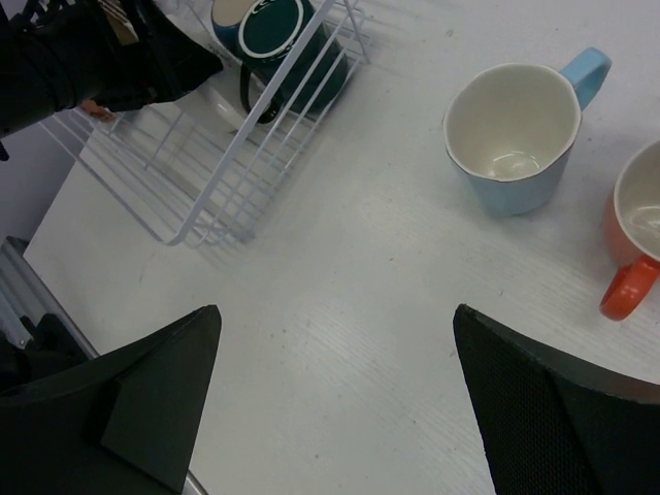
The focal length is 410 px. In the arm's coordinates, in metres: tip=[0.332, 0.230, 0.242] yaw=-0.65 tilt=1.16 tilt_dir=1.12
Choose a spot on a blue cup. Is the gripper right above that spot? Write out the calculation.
Blue cup: pixel (513, 139)
Going straight down, the gripper lands at: (447, 332)
Error right in the picture ≈ 0.068 m
Error up in the picture ≈ 0.145 m
Picture right, in the arm's axes = (cos(yaw), sin(yaw)) = (cos(-0.65), sin(-0.65)) = (0.796, -0.605)
Picture up, in the arm's axes = (-sin(yaw), cos(yaw)) = (0.605, 0.796)
Move = error right × picture right + error up × picture up = 0.068 × (0.796, -0.605) + 0.145 × (0.605, 0.796) = (0.142, 0.074) m
Goal = tip + move = (0.332, 0.230) + (0.142, 0.074) = (0.474, 0.304) m
Length of the move = √(0.142² + 0.074²) = 0.160 m
Lined up (within 0.02 m)? 0.160 ≥ 0.02, so no
